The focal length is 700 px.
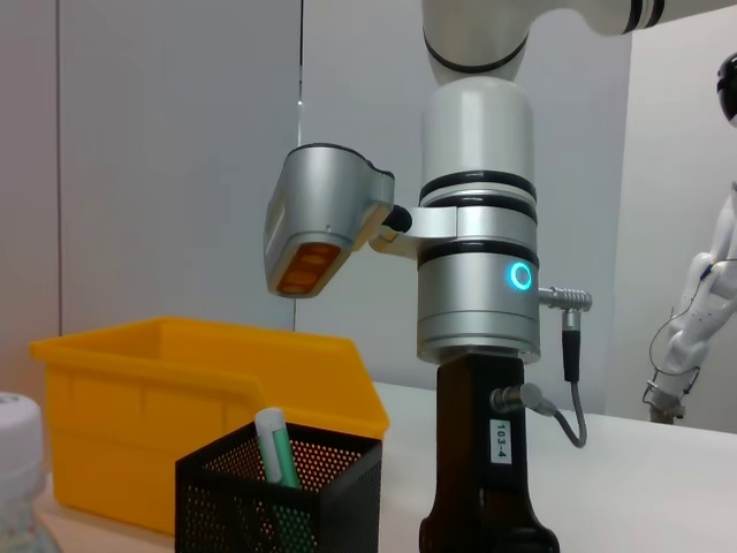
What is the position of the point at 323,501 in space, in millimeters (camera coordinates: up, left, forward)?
(-91, 15, 288)

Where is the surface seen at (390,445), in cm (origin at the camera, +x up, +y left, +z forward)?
(-15.7, -2.8, 66.4)

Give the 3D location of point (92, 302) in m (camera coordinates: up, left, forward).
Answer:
(-0.019, 0.225, 0.592)

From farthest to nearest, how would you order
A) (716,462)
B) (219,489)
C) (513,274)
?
(716,462), (513,274), (219,489)

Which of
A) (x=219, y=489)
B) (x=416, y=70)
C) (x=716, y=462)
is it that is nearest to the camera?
(x=219, y=489)

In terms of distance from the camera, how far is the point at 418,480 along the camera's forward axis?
580 millimetres

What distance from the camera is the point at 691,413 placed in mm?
2468

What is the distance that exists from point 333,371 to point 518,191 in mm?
236

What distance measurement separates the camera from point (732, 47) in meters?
2.360

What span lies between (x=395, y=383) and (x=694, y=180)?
1.922 metres

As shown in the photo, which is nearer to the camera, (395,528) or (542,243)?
(395,528)

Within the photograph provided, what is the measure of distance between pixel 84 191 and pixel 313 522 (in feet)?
1.288

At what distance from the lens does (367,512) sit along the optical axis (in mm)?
336

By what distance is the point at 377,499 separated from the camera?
0.346 metres

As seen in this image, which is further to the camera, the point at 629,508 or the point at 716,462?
the point at 716,462

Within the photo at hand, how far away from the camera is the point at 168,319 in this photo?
60.5 centimetres

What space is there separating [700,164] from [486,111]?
233.0cm

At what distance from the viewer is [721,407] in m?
2.434

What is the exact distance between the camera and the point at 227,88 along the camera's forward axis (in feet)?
2.477

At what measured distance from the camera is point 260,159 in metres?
0.833

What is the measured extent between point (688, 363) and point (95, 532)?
1.696 meters

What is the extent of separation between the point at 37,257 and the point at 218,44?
318 mm

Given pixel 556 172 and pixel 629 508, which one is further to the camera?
pixel 556 172
